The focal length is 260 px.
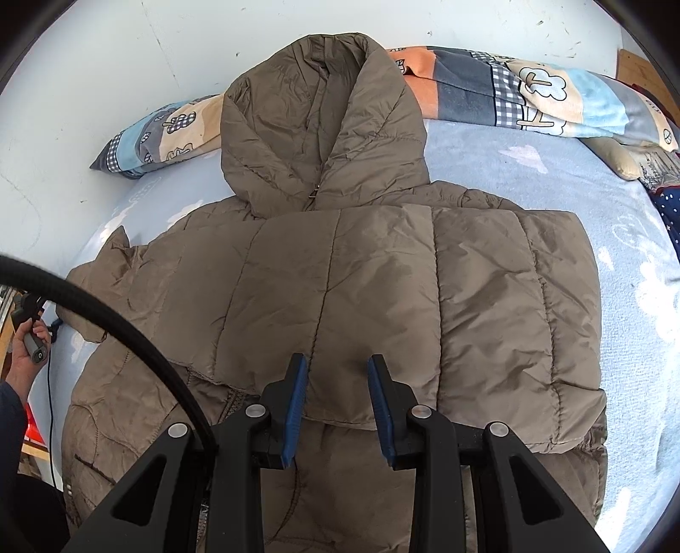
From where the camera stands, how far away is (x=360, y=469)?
0.382ft

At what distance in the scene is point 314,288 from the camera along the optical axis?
0.16 m

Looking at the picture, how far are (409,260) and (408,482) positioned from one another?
130 millimetres

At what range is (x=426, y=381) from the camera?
0.12m

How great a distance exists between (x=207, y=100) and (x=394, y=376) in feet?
2.68

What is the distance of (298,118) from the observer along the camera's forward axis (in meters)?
0.34

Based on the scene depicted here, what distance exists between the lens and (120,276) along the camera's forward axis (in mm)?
261

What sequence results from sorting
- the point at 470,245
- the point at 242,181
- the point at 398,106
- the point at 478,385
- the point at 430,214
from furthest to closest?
the point at 242,181, the point at 398,106, the point at 430,214, the point at 470,245, the point at 478,385

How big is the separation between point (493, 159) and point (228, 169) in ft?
1.32

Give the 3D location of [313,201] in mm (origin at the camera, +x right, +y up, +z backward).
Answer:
(-25, 99, -275)

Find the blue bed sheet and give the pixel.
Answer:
[616,297]

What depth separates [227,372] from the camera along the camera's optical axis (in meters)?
0.15

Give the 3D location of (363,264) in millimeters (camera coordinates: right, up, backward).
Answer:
(17, 17, -161)

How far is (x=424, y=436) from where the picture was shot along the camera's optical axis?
0.07 meters

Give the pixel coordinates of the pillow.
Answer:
(531, 93)

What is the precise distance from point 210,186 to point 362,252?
0.42m

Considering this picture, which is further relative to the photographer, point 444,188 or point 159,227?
point 159,227

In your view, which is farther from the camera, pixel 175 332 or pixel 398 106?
pixel 398 106

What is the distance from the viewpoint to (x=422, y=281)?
0.15m
